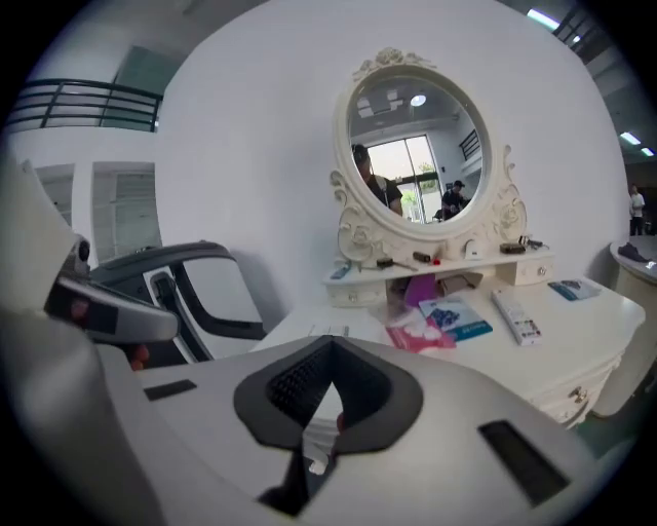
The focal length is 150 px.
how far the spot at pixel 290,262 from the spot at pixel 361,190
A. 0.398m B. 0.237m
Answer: A
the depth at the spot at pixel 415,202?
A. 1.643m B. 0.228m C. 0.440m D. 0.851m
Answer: C
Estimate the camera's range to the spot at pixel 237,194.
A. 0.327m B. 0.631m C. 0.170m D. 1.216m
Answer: B
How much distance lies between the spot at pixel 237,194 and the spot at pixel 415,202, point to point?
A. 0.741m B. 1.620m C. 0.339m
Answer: A
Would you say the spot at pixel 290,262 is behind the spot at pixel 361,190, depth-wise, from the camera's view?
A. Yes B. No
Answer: A
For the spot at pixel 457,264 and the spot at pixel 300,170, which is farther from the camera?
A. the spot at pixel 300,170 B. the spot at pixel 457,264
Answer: A
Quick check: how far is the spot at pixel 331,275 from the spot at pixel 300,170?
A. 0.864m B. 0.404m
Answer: B
